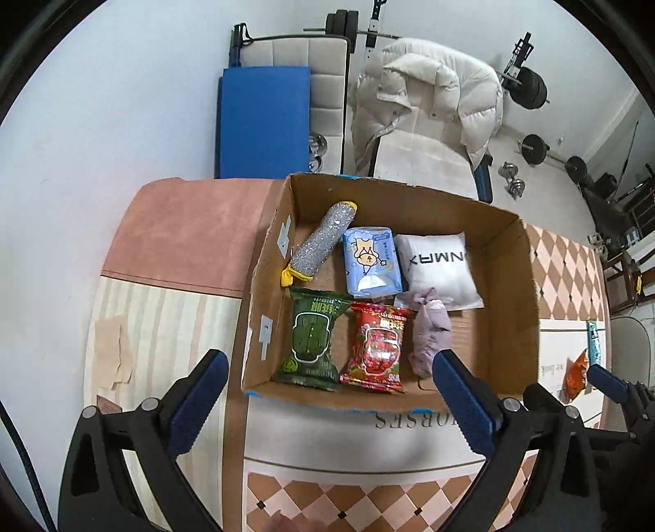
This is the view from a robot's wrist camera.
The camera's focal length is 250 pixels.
Input: Judging by the image, how wide do you think the blue-and-white pack seen at (369, 250) is?
Output: 73 millimetres
Input: Let me know the depth of the blue-and-white pack seen at (369, 250).
Output: 346 millimetres
Input: What distance separates the blue-and-white pack seen at (369, 250) from the cardboard box seen at (496, 339)?
Output: 243 millimetres
